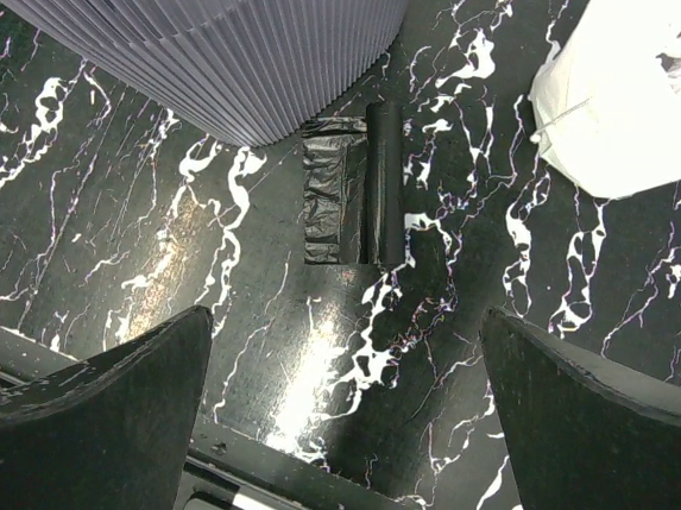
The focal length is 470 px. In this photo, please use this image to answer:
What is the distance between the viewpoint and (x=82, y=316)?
14.82 inches

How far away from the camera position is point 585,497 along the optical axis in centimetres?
8.2

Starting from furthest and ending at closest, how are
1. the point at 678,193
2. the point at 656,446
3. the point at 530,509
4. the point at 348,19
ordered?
the point at 678,193, the point at 348,19, the point at 530,509, the point at 656,446

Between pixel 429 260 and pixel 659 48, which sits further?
pixel 429 260

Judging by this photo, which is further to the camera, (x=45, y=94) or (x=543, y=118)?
(x=45, y=94)

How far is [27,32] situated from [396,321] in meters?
0.38

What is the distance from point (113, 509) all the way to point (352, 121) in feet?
1.07

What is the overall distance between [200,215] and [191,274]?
47 millimetres

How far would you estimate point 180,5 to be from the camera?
15.5 centimetres

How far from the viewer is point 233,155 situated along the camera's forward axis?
374 mm

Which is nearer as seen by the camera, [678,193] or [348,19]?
[348,19]

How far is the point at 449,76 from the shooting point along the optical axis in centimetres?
36.8

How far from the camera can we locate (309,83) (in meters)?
0.30

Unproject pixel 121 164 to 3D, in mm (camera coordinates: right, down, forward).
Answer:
(-176, -73, 378)

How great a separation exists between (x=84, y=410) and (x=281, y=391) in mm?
300

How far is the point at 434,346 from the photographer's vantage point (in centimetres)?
36.2

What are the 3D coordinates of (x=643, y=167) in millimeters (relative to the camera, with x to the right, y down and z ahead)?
(194, -56, 290)

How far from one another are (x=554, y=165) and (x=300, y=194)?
0.20m

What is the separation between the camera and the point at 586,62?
27.8 centimetres

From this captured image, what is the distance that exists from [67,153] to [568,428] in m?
0.41

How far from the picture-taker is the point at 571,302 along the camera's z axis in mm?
358

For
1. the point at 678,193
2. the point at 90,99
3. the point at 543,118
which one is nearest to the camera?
the point at 543,118

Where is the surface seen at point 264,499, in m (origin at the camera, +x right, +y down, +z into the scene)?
(-0.061, 0.195, 0.369)
